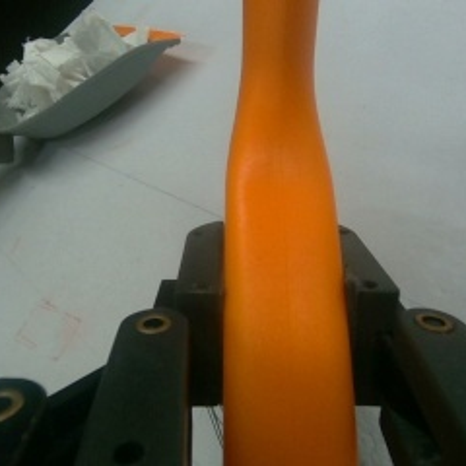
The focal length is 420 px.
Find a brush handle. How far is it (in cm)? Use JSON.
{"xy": [286, 292], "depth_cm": 7.6}
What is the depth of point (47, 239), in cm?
28.3
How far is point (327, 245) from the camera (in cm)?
8.2
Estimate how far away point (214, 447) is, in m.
0.15
